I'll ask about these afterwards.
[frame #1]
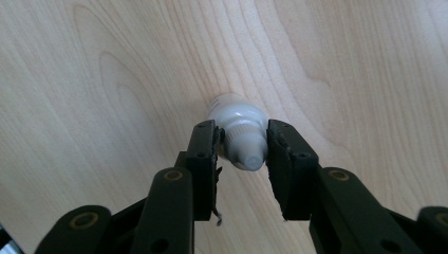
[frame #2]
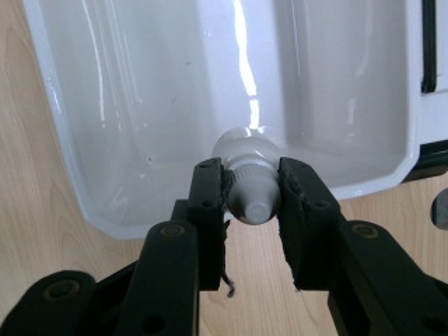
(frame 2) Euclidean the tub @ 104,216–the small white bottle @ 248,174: 8 cm.
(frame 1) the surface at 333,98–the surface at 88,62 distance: 16 cm.
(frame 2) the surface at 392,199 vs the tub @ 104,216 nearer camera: The tub @ 104,216.
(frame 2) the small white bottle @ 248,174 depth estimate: 10 cm.
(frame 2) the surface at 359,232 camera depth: 7 cm.
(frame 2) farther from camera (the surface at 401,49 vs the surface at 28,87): The surface at 28,87.
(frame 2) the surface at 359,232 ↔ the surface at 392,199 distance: 28 cm.
